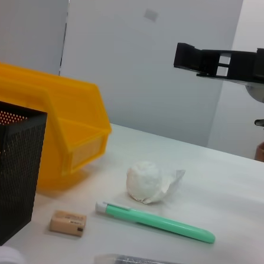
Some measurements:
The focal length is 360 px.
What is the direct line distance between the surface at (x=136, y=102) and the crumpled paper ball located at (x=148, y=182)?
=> About 49.5 cm.
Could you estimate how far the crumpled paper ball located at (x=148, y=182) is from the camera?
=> About 42.1 cm.
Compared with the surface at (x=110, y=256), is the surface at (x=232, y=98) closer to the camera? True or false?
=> False.
